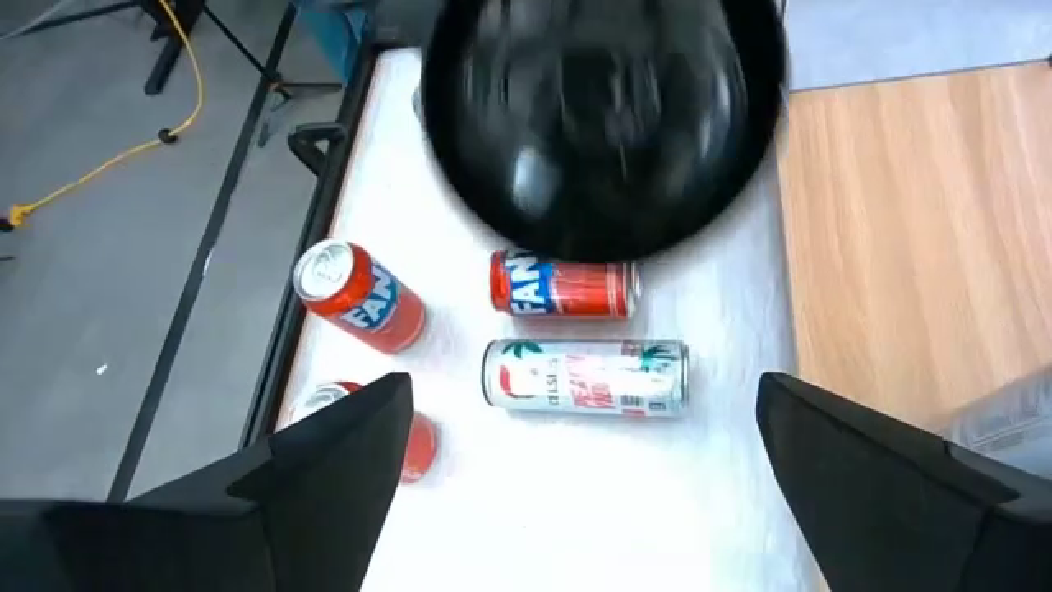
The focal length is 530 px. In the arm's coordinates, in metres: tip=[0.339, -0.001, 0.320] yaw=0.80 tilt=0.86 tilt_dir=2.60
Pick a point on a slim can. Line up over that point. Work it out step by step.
Slim can: pixel (579, 377)
Going straight down, the gripper lands at: (663, 526)
Error right in the image ≈ -0.047 m
Error up in the image ≈ 0.100 m
Image right, in the arm's axes = (cos(yaw), sin(yaw)) = (cos(0.80), sin(0.80)) = (0.697, 0.717)
Image up, in the arm's axes = (-sin(yaw), cos(yaw)) = (-0.717, 0.697)
Move = error right × image right + error up × image up = -0.047 × (0.697, 0.717) + 0.100 × (-0.717, 0.697) = (-0.104, 0.036) m
Target = tip + move = (0.339, -0.001) + (-0.104, 0.036) = (0.235, 0.035) m
Distance to move = √((-0.104)² + 0.036²) = 0.110 m
Lined up already (within 0.02 m)? 0.110 ≥ 0.02, so no
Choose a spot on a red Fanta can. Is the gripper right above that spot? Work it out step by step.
Red Fanta can: pixel (543, 286)
Going straight down, the gripper lands at: (663, 526)
Error right in the image ≈ -0.071 m
Error up in the image ≈ 0.175 m
Image right, in the arm's axes = (cos(yaw), sin(yaw)) = (cos(0.80), sin(0.80)) = (0.697, 0.717)
Image up, in the arm's axes = (-sin(yaw), cos(yaw)) = (-0.717, 0.697)
Move = error right × image right + error up × image up = -0.071 × (0.697, 0.717) + 0.175 × (-0.717, 0.697) = (-0.175, 0.071) m
Target = tip + move = (0.339, -0.001) + (-0.175, 0.071) = (0.164, 0.070) m
Distance to move = √((-0.175)² + 0.071²) = 0.189 m
Lined up (within 0.02 m)? 0.189 ≥ 0.02, so no
